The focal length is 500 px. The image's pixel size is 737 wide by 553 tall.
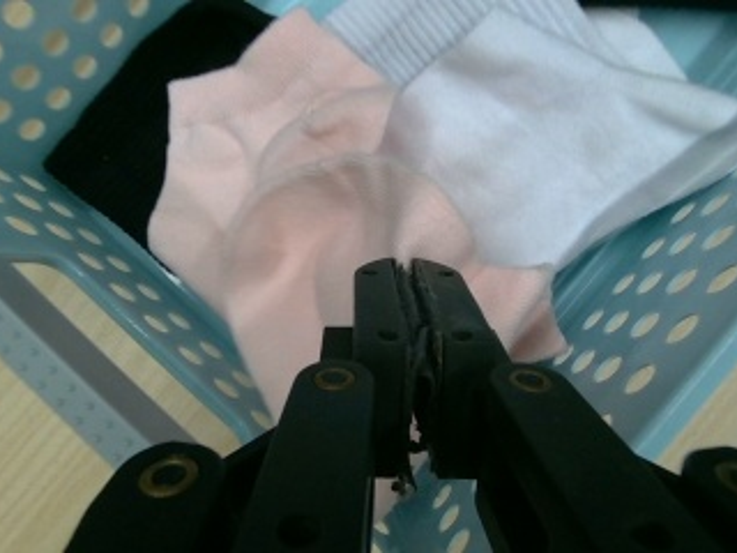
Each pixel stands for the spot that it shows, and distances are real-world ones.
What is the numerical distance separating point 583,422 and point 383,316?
39mm

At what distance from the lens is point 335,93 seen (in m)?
0.16

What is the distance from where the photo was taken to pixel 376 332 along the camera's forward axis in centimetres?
8.6

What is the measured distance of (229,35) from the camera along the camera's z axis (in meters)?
0.18

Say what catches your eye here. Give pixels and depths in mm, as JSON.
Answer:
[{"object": "white sock", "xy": [551, 148], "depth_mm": 163}]

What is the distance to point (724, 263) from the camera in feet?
0.40

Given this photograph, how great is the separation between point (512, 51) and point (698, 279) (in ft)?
0.28

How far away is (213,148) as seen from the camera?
0.603 ft

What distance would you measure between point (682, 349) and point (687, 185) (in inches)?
2.81

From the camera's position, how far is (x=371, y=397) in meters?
0.07

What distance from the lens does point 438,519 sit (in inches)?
5.75

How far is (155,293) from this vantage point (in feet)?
0.57

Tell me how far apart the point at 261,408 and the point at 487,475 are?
96 mm

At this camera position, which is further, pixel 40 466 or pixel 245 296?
pixel 40 466

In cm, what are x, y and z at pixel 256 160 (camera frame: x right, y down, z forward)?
(-4.0, -4.1, 17.7)

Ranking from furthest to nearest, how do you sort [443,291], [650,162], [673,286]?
[650,162] > [673,286] > [443,291]

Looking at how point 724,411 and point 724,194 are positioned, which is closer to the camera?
point 724,194

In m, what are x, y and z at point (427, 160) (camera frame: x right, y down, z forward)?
(0.020, -0.039, 0.169)
